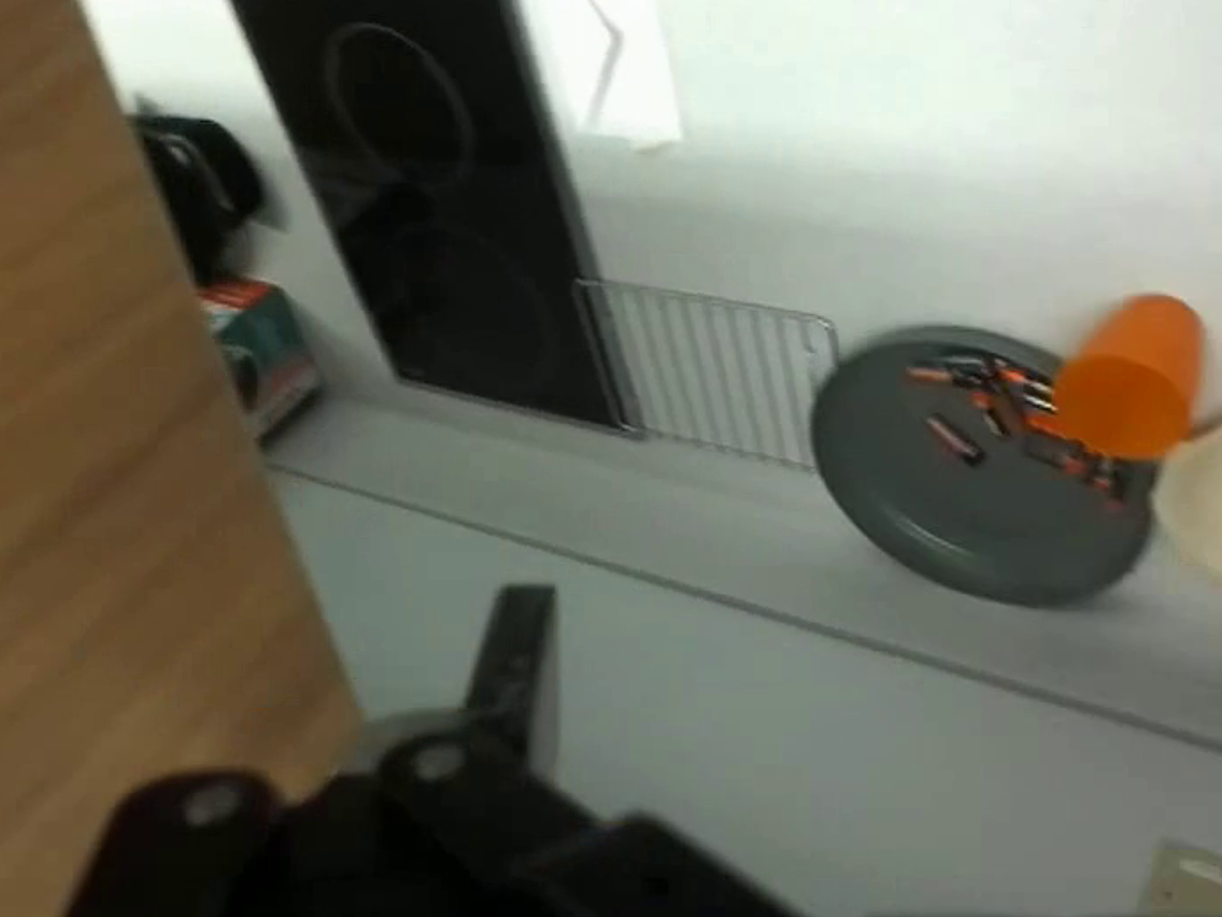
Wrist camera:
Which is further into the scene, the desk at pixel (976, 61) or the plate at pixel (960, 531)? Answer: plate
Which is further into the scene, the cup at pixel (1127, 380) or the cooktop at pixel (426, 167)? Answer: cooktop
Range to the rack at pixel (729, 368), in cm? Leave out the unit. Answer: 103.9
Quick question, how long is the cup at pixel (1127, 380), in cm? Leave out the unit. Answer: 10.2
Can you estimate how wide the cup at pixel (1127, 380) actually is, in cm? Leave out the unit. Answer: 7.1
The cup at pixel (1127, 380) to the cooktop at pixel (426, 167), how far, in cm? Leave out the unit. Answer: 59.5
